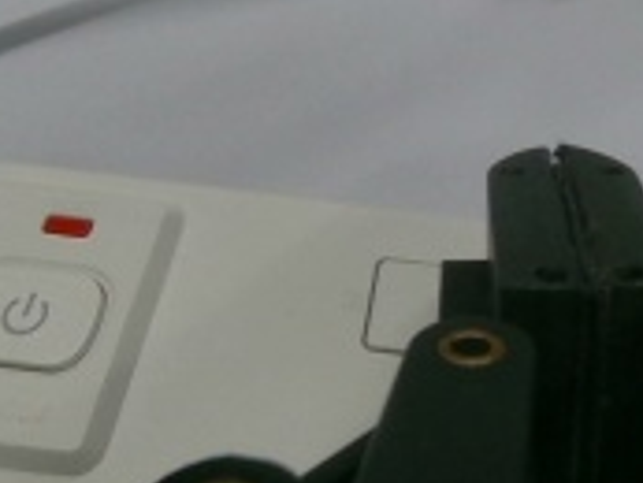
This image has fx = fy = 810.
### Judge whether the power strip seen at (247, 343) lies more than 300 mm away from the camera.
Nope

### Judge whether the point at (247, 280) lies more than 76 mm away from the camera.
Yep

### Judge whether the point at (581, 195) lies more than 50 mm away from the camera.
Yep

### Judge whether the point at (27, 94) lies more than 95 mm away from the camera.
Yep

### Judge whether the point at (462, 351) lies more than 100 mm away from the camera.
Nope

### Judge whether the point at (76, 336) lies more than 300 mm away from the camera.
Nope

